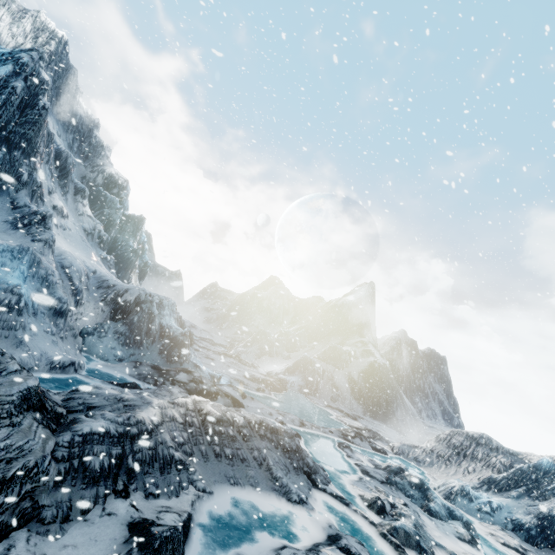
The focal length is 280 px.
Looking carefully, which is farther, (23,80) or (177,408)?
(23,80)

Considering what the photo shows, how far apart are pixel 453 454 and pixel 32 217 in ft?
133

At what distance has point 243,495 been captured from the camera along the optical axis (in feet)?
31.4

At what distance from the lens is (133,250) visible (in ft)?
117

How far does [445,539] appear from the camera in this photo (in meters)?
12.7

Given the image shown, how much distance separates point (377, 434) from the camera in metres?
31.2

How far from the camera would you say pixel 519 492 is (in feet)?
65.9

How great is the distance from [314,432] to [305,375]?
25.2 metres

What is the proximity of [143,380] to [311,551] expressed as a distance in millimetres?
12998

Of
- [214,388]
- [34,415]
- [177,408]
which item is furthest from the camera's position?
[214,388]

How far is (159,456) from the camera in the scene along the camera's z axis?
8.48 m

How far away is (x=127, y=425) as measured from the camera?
27.1 ft

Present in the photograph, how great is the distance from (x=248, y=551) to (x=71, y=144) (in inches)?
1751

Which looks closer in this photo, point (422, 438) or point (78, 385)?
point (78, 385)

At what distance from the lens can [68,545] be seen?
5.26m

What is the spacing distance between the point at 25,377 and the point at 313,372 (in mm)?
44653

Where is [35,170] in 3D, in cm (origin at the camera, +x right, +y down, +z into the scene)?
(-1968, -870, 2253)

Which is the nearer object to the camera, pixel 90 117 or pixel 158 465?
pixel 158 465

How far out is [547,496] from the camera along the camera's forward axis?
1938 centimetres

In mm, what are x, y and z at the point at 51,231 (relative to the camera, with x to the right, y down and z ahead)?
(-15467, -3177, 19000)

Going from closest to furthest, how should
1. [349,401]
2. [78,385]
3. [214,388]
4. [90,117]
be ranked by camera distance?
1. [78,385]
2. [214,388]
3. [90,117]
4. [349,401]

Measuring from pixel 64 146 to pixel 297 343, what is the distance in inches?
2151

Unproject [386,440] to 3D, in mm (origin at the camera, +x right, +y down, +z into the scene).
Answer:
(12152, 18252, 30984)
